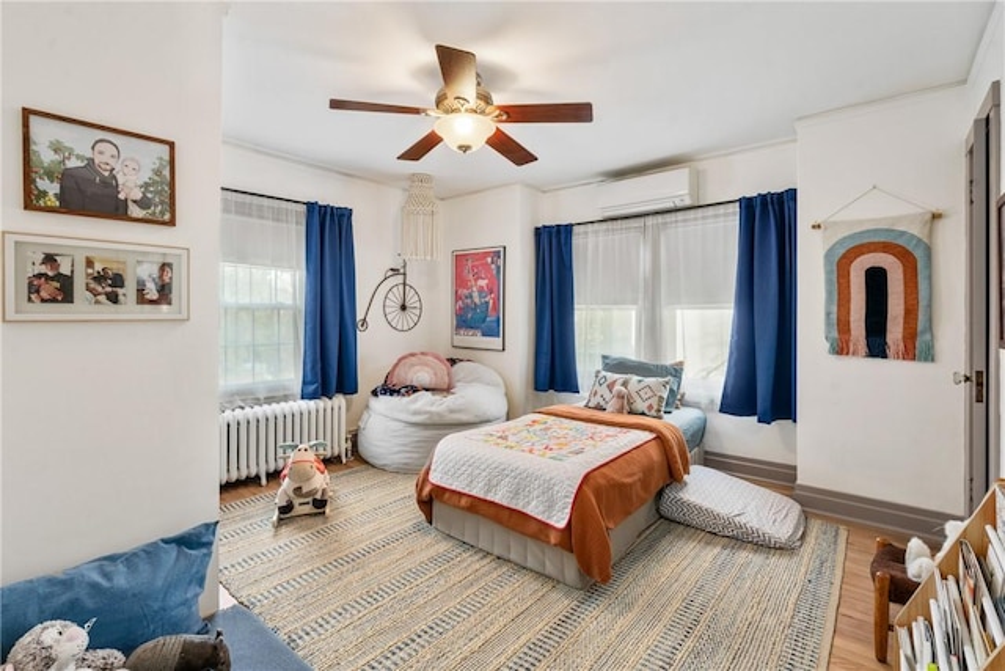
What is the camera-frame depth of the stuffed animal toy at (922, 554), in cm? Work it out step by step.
Edges: (958, 520), (913, 581)
Actual size across the line of sight ≈ 29.0 cm
Apparent size = √((958 − 913)² + (581 − 520)²) = 76 px
Focal length ≈ 460 px
Depth = focal length × actual size / apparent size = 460 × 29.0 / 76 = 175.5 cm
